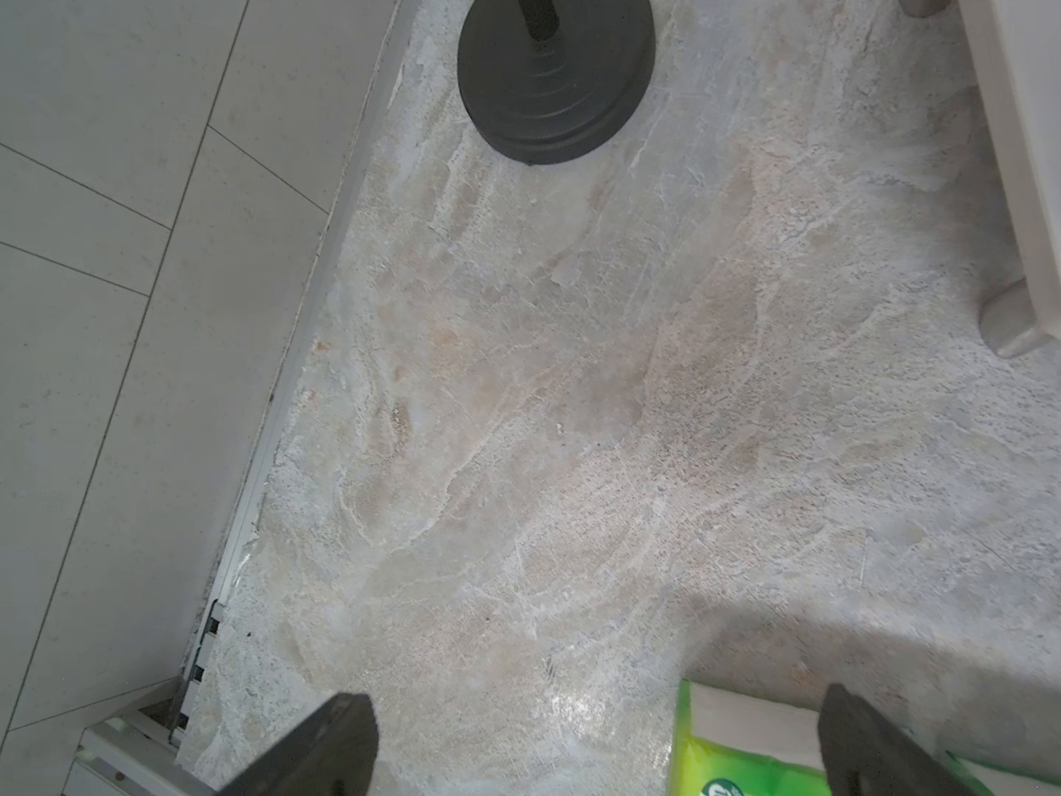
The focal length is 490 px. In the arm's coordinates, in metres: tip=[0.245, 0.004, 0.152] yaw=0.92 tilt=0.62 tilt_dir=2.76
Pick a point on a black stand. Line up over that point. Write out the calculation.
Black stand: at (558, 43)
Going straight down, the gripper lands at: (658, 581)
Gap right in the image ≈ -0.045 m
Gap up in the image ≈ 0.259 m
Image right, in the arm's axes = (cos(yaw), sin(yaw)) = (cos(0.92), sin(0.92)) = (0.606, 0.796)
Image up, in the arm's axes = (-sin(yaw), cos(yaw)) = (-0.796, 0.606)
Move = gap right · image right + gap up · image up = -0.045 · (0.606, 0.796) + 0.259 · (-0.796, 0.606) = (-0.233, 0.121) m
Target = tip + move = (0.245, 0.004) + (-0.233, 0.121) = (0.012, 0.125) m
Distance to move = √((-0.233)² + 0.121²) = 0.263 m
Lined up to begin with (within 0.02 m)? 0.263 ≥ 0.02, so no
